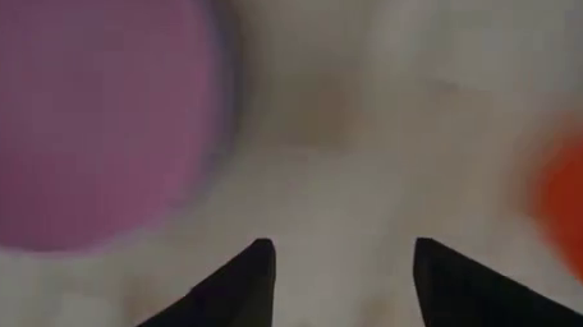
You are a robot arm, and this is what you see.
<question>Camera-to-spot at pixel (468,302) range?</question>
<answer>Measured from the camera, the spot at pixel (468,302) is 7.4 cm away.</answer>
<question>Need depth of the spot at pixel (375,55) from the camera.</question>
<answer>The estimated depth of the spot at pixel (375,55) from the camera is 26.5 cm.</answer>
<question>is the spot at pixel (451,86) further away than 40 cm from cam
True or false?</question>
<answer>false</answer>
